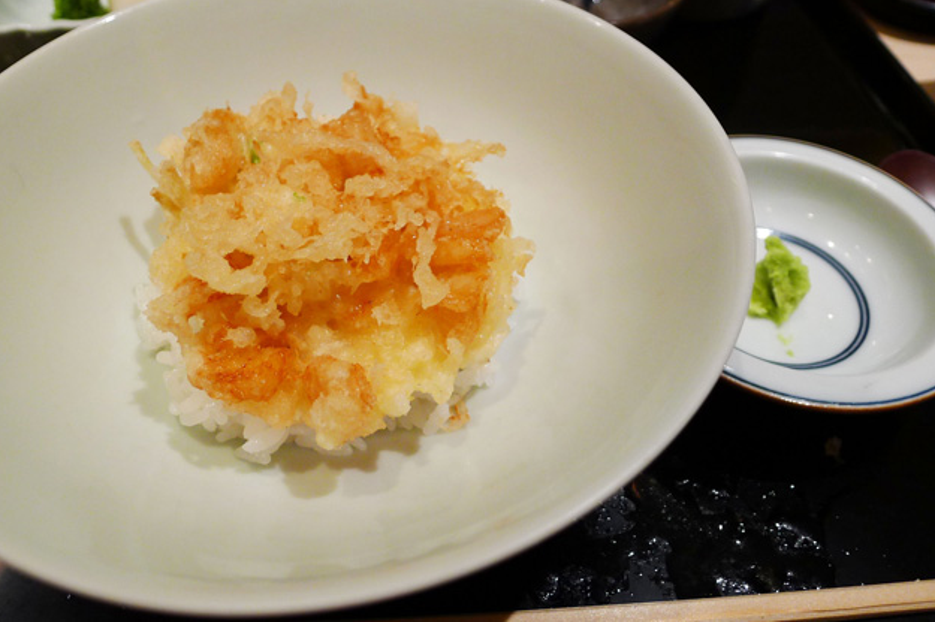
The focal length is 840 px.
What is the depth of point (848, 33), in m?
0.304
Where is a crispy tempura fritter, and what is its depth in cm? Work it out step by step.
Pixel: (331, 263)
Opposite edges: (157, 201), (507, 311)
Apparent size = sqrt((507 - 157)**2 + (311 - 201)**2) = 367 px
True size ~ 7.3 cm
Distance = focal length * true size / apparent size = 840 * 7.3 / 367 = 16.7 cm
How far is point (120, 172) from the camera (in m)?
0.206
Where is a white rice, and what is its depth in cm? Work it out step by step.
Pixel: (258, 428)
Opposite edges: (165, 383), (443, 425)
Apparent size = sqrt((443 - 165)**2 + (425 - 383)**2) = 281 px
True size ~ 5.7 cm
Distance = focal length * true size / apparent size = 840 * 5.7 / 281 = 17.0 cm
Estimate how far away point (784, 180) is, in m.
0.248
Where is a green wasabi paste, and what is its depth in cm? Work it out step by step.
Pixel: (778, 283)
Opposite edges: (772, 320), (784, 244)
Apparent size = sqrt((784 - 772)**2 + (320 - 244)**2) = 77 px
True size ~ 2.1 cm
Distance = focal length * true size / apparent size = 840 * 2.1 / 77 = 22.9 cm
